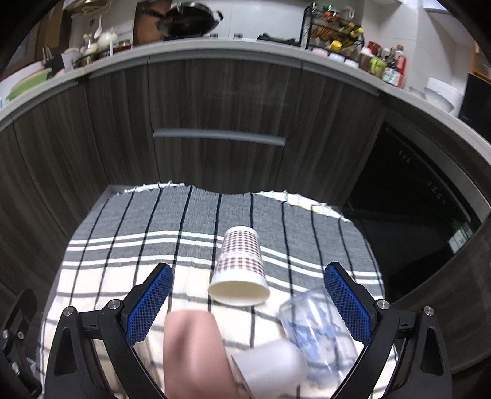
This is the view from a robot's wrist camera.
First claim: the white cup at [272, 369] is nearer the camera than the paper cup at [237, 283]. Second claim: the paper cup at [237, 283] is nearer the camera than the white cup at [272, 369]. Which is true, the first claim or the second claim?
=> the first claim
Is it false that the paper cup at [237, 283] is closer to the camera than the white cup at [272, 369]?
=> yes
